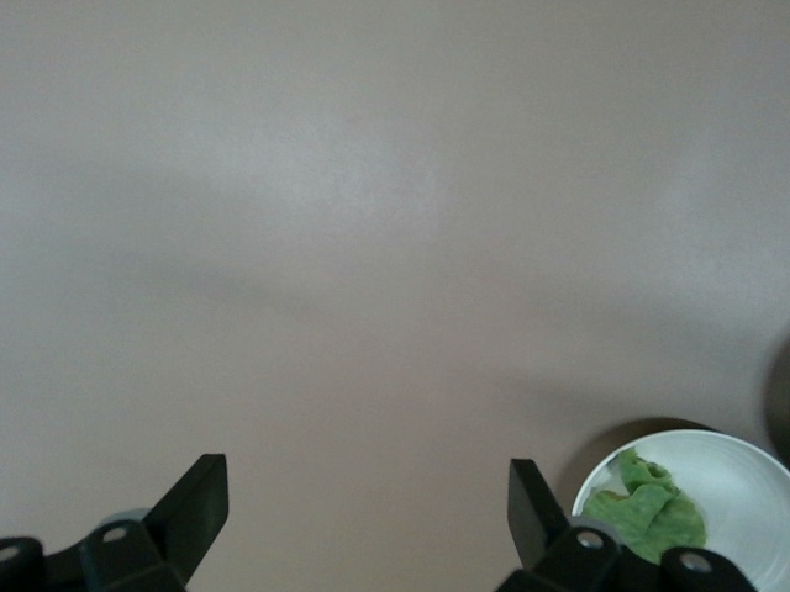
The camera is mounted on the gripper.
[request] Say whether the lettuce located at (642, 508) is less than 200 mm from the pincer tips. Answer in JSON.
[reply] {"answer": false}
